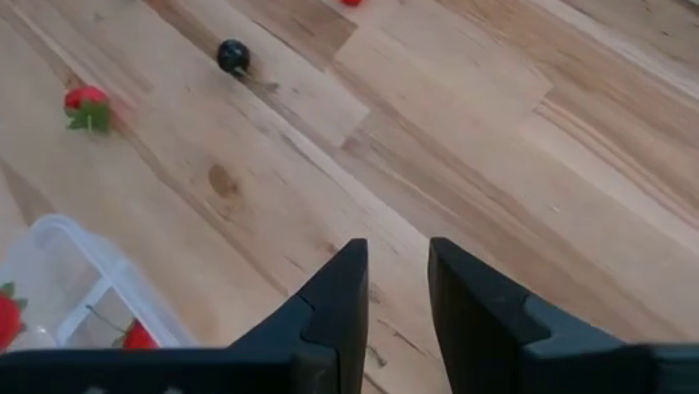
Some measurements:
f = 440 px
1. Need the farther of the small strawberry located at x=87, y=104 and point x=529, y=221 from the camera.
small strawberry located at x=87, y=104
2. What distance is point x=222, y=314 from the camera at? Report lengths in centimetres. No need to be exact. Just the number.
32
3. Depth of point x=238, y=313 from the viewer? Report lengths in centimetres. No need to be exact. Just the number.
31
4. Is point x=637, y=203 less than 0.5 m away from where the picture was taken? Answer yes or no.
yes
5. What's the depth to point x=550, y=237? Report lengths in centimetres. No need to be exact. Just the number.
26
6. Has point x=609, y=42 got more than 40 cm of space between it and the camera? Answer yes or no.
no
